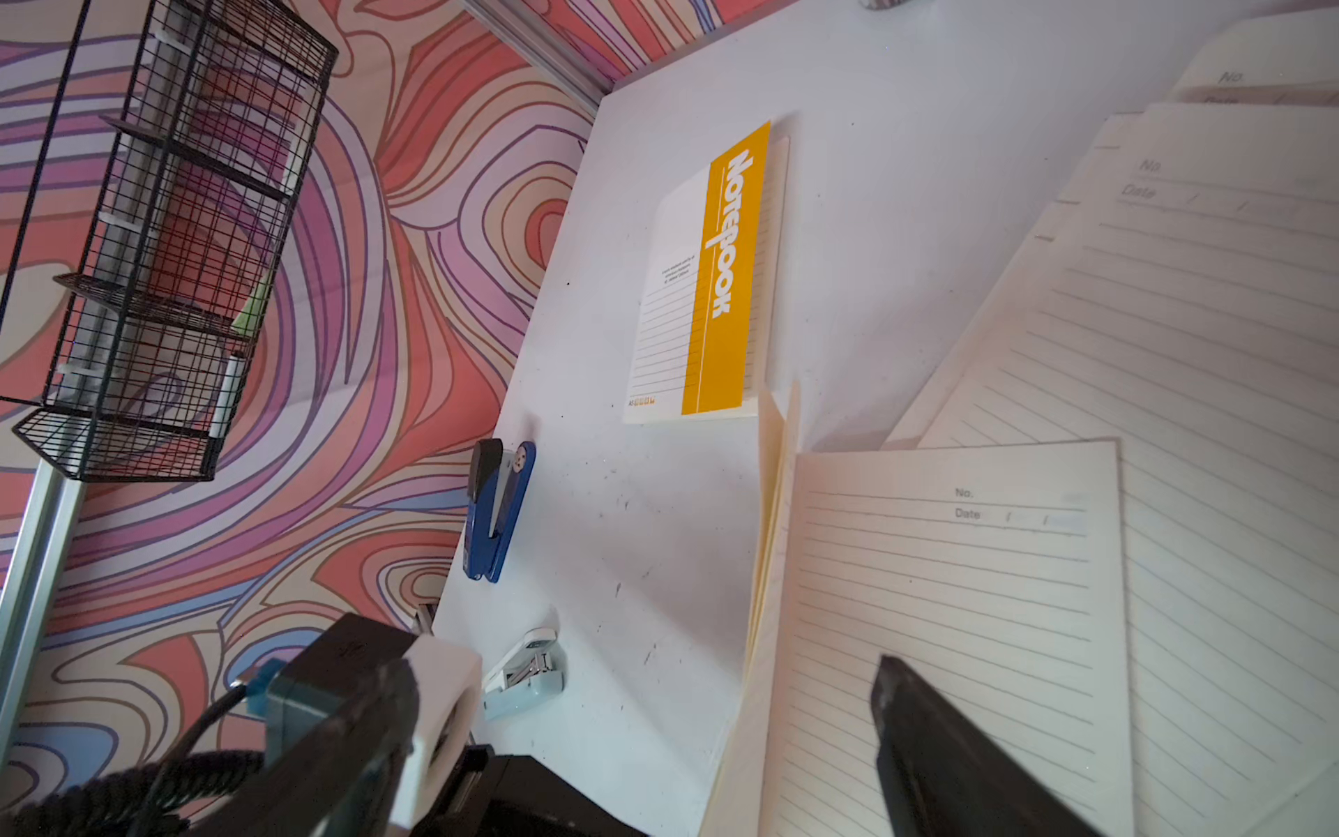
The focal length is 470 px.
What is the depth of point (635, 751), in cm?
32.8
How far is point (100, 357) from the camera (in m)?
0.41
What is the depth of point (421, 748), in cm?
12.0
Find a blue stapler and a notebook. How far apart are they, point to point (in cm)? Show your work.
Blue stapler: at (490, 521), depth ≈ 51.6 cm
Notebook: at (704, 321), depth ≈ 36.0 cm
Gap in the image plane ≈ 27.9 cm
Depth gap = 51.6 - 36.0 = 15.6 cm
Total distance = √(gap in the image plane² + depth gap²) = √(27.9² + 15.6²) = 32.0 cm
